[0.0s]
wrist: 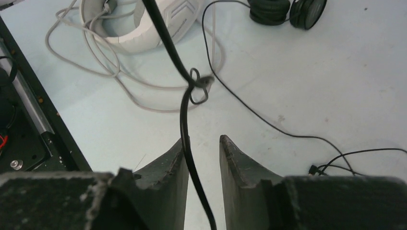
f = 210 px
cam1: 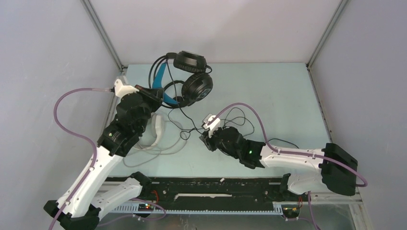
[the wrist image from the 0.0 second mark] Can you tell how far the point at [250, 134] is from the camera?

The camera is 31.2 centimetres from the point at [250, 134].

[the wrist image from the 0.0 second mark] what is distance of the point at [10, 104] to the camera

About 31.0 centimetres.

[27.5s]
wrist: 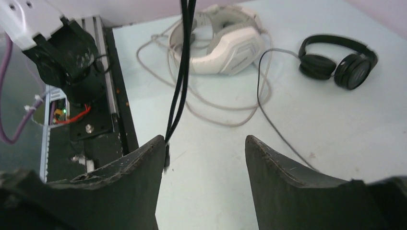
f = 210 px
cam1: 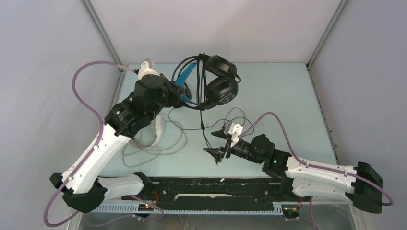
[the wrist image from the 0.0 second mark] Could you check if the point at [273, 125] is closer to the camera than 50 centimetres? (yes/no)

Yes.

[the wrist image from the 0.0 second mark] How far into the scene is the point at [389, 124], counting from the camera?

About 31.8 centimetres from the camera.

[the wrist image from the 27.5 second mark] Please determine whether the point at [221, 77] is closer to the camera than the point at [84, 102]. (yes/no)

No.

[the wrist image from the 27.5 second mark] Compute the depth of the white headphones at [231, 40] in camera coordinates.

Roughly 37.6 centimetres from the viewpoint.

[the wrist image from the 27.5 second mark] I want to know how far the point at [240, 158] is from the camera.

Close to 34.3 centimetres.

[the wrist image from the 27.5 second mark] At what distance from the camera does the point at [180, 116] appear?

38.1 centimetres, roughly.

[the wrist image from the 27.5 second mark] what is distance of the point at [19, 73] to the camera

Roughly 45.0 centimetres.

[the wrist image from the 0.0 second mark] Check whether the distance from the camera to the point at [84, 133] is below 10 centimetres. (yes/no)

No.

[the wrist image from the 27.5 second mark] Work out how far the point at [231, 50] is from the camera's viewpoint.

The point at [231, 50] sits about 38.3 centimetres away.

